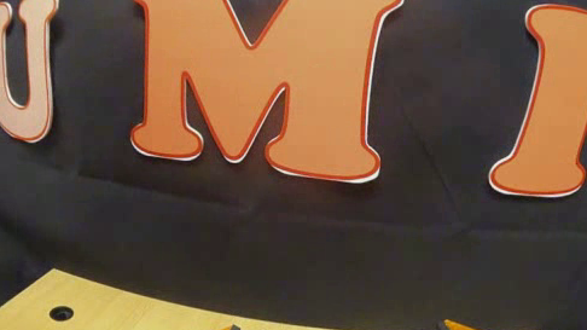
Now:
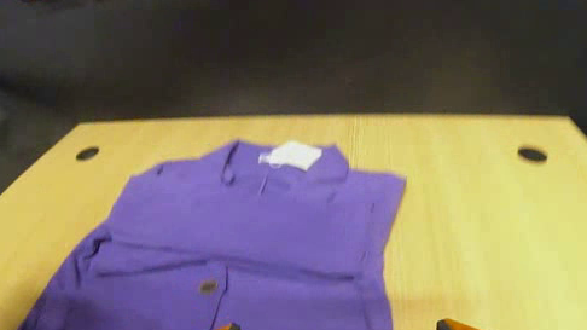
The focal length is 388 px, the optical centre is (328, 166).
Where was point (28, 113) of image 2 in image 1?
[1, 239]
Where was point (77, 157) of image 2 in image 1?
[51, 314]
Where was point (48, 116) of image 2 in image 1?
[22, 250]
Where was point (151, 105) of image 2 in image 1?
[127, 281]
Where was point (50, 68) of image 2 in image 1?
[28, 214]
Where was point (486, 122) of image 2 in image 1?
out of view
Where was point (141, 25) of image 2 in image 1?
[126, 214]
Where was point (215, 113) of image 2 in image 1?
[194, 301]
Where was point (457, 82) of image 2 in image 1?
[436, 311]
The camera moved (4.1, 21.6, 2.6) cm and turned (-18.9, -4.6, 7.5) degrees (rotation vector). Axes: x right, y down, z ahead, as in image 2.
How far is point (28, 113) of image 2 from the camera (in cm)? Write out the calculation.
In image 1: (1, 239)
Lens distortion: too large to triangulate
Estimated depth ≈ 74.7 cm
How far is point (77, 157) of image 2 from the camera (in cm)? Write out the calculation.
In image 1: (51, 314)
Lens distortion: too large to triangulate
Estimated depth ≈ 66.6 cm
